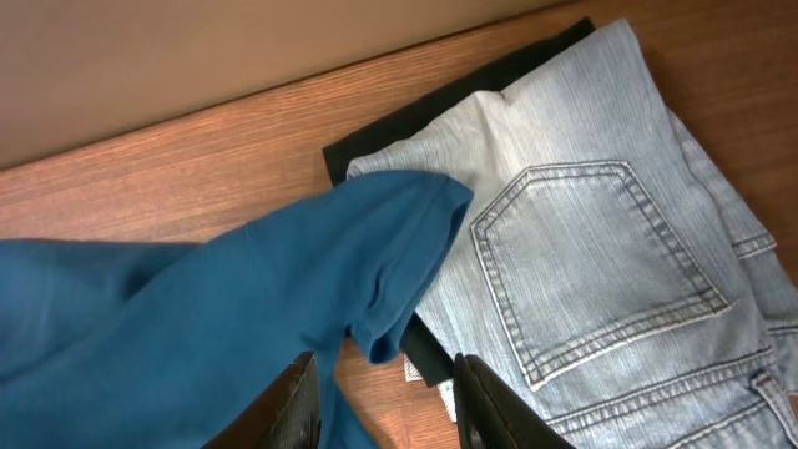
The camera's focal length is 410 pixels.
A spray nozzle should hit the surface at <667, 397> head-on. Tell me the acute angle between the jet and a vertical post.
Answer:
around 21 deg
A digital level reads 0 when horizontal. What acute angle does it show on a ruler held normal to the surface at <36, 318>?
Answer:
around 80 deg
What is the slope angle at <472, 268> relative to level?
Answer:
around 21 deg
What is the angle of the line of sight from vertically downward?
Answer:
around 8 deg
